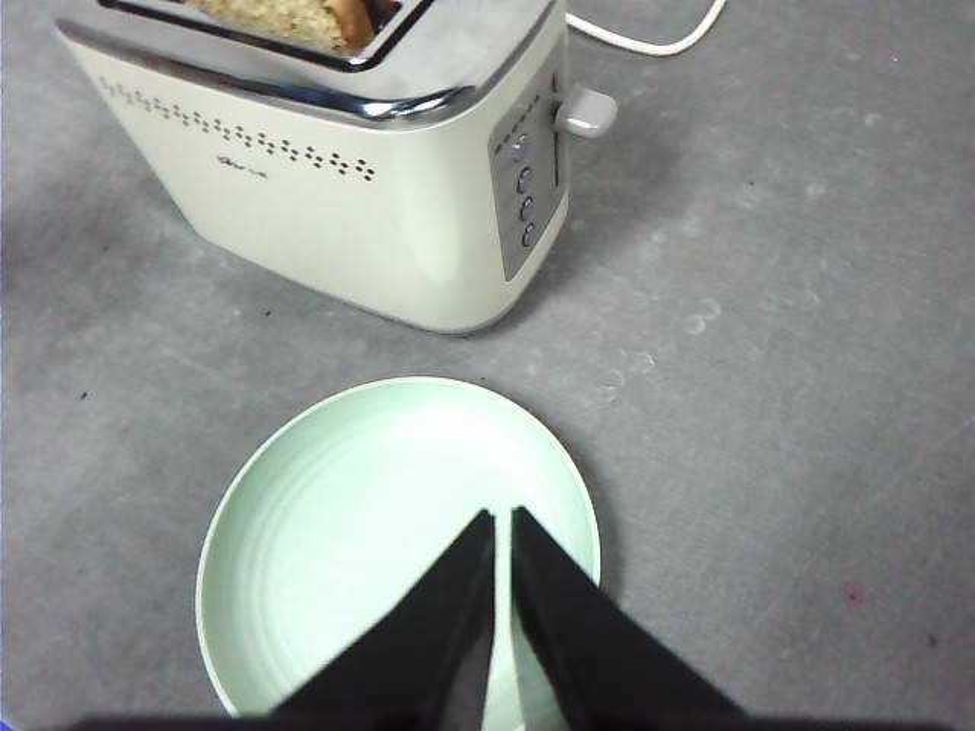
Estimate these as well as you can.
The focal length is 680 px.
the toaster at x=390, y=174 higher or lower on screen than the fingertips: higher
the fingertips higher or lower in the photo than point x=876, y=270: lower
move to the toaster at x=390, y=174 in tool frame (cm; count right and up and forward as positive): -4.9, 4.0, 21.3
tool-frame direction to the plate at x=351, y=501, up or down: down
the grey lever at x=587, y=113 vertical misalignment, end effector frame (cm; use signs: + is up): 6.4
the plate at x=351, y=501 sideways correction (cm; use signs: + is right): -8.3
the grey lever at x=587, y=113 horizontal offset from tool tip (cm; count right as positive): 4.4
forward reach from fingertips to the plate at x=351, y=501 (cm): 22.4
